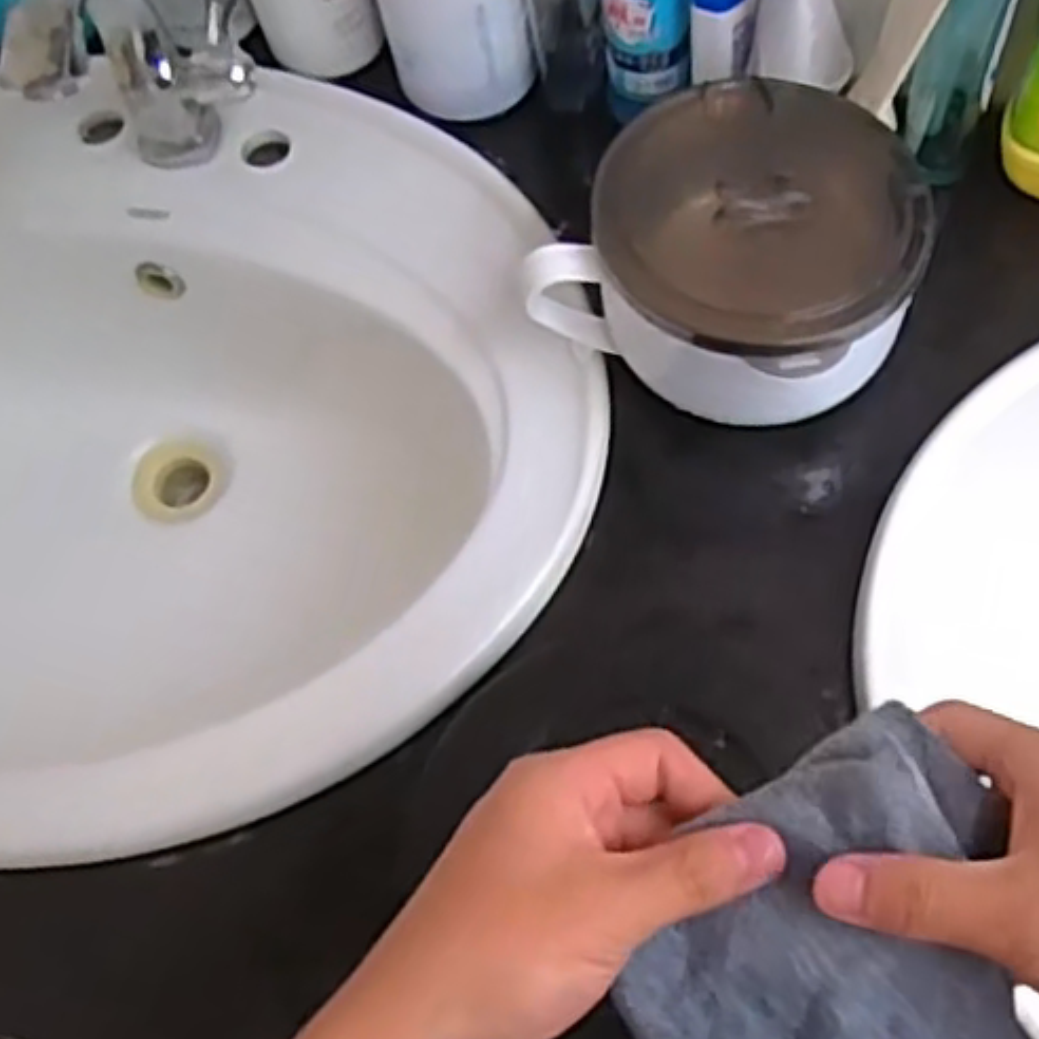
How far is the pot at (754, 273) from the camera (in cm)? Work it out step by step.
Edges: (603, 156), (898, 338)
Physical size: about 17.0 cm
Size in the image = sqrt((898 - 603)^2 + (338 - 156)^2) = 347 px
Focal length: about 1230 px
Depth = focal length * physical size / size in the image = 1230 * 17.0 / 347 = 60.3 cm
